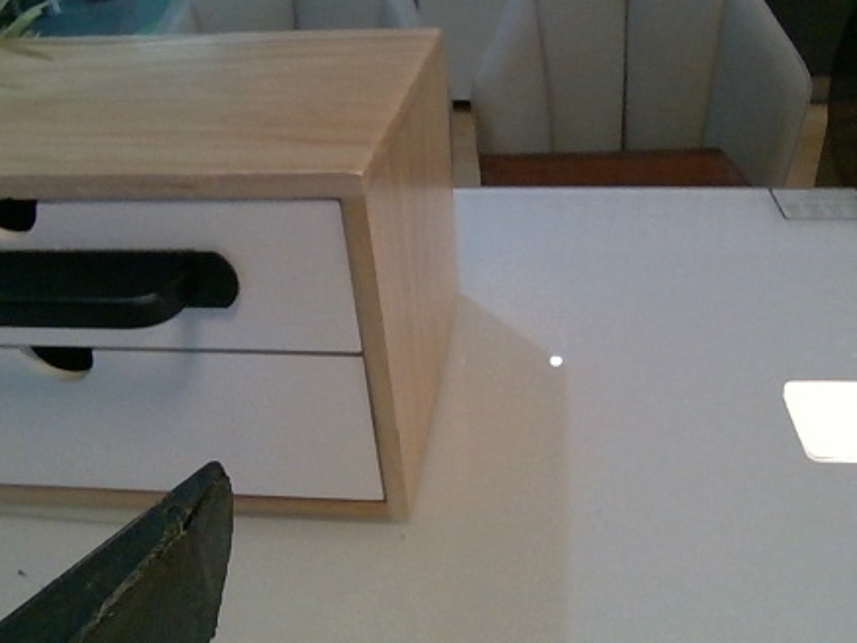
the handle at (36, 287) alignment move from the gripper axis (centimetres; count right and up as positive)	-21.1, -9.1
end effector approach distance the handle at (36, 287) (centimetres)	23.0
